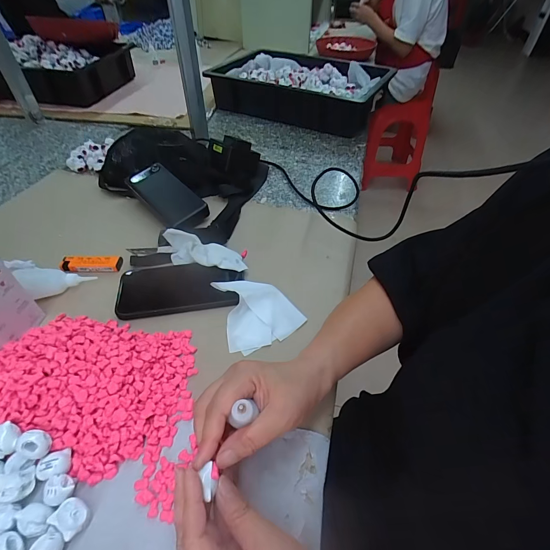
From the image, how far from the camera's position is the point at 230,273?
0.443 m

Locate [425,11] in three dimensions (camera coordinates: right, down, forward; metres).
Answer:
(0.700, -1.227, 1.464)

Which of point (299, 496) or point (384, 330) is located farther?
point (384, 330)

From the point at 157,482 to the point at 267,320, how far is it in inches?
7.58

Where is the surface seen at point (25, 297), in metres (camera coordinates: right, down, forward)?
(-0.288, 0.026, 0.362)

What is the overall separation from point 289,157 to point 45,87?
27.89 inches

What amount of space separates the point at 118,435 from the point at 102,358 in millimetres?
77

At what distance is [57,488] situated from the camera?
251 mm

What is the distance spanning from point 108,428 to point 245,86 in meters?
0.848

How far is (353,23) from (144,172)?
2327 mm

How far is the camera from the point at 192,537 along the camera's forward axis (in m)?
0.194

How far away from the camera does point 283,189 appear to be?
610 millimetres

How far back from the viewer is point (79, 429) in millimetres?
284

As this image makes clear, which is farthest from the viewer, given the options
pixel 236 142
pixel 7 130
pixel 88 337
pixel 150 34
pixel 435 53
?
pixel 435 53

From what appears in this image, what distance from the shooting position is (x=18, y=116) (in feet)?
2.780

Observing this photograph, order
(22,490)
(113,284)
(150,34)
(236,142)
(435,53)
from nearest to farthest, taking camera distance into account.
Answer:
(22,490)
(113,284)
(236,142)
(150,34)
(435,53)

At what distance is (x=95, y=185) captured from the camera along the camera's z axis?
0.603 meters

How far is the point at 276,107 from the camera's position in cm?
82.1

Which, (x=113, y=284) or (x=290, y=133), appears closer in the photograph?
(x=113, y=284)

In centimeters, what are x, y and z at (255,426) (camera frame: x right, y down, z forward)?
(-1.5, 11.5, 23.8)

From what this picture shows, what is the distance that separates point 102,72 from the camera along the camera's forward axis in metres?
0.994

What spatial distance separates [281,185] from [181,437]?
1.547 feet
